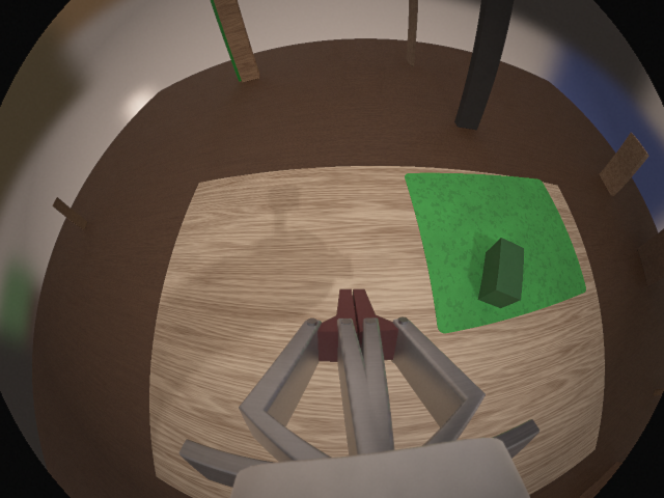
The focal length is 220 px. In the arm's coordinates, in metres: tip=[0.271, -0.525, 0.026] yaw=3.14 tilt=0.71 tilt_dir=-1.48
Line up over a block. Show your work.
Block: pixel (502, 274)
Spot straight below the gripper: (353, 322)
Error right in the image ≈ 0.163 m
Error up in the image ≈ 0.029 m
Image right, in the arm's axes = (cos(yaw), sin(yaw)) = (cos(3.14), sin(3.14)) = (-1.000, 0.002)
Image up, in the arm's axes = (-sin(yaw), cos(yaw)) = (-0.002, -1.000)
Move = error right × image right + error up × image up = 0.163 × (-1.000, 0.002) + 0.029 × (-0.002, -1.000) = (-0.163, -0.029) m
Target = tip + move = (0.271, -0.525) + (-0.163, -0.029) = (0.108, -0.554) m
Length of the move = √((-0.163)² + (-0.029)²) = 0.166 m
Lined up already (within 0.02 m)? 0.166 ≥ 0.02, so no
